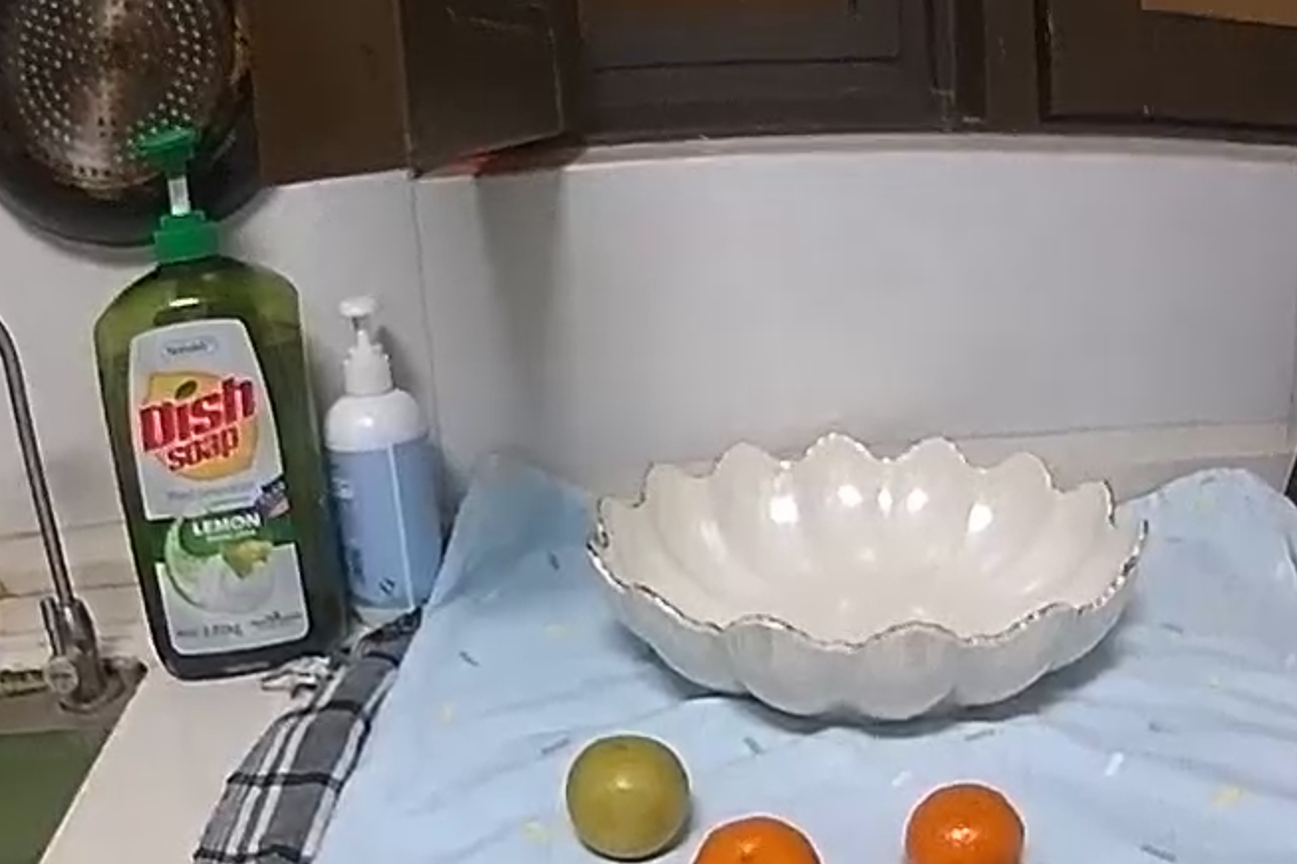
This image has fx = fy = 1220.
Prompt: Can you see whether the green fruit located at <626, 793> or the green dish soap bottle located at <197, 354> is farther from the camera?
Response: the green dish soap bottle

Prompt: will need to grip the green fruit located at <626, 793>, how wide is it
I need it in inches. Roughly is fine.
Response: 2 in

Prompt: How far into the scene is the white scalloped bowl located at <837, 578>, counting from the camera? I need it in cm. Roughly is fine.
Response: 69 cm

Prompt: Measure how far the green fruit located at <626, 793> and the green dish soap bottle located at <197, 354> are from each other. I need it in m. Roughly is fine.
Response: 0.32 m

